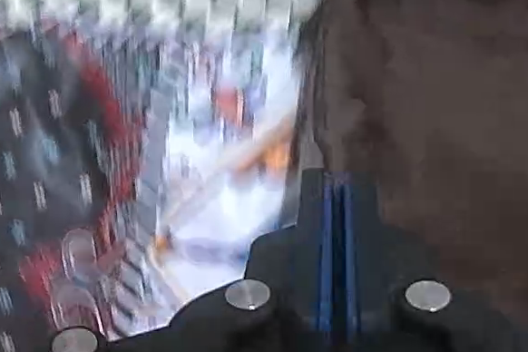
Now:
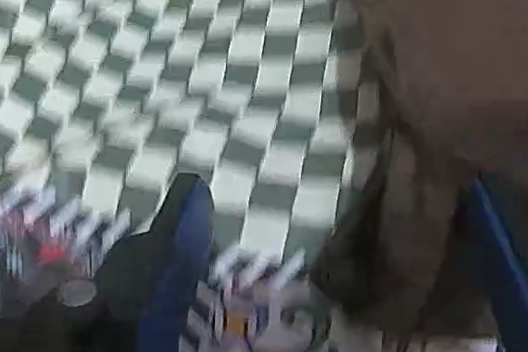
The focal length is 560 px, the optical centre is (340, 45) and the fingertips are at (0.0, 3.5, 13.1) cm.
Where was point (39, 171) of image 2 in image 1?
[67, 9]
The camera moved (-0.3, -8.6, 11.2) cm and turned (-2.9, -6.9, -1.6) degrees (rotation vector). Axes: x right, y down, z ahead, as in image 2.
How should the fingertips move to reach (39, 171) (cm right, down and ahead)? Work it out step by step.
Match in image 1: (67, 9)
Lens distortion: too large to triangulate
Estimated depth ≈ 17.9 cm
Right of the camera ≈ -11.0 cm
Down from the camera ≈ 4.6 cm
From the fingertips = (right, down, depth) − fingertips = (-11.0, 4.6, 17.9) − (0.0, 3.5, 13.1) = (-11.0, 1.1, 4.8) cm
Between the fingers? no
